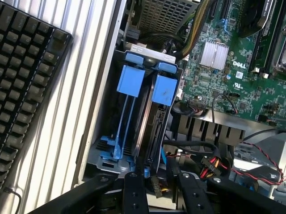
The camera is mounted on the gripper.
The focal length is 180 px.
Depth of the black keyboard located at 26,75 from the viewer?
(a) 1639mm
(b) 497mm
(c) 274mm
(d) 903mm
c
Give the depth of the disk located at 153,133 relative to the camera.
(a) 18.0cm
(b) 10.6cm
a
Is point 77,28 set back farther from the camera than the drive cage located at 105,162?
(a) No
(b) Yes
b
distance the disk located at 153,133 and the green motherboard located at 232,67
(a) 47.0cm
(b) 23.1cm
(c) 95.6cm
b
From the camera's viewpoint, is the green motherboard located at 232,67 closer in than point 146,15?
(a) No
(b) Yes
a
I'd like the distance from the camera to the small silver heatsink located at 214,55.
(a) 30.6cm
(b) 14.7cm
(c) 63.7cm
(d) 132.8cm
a
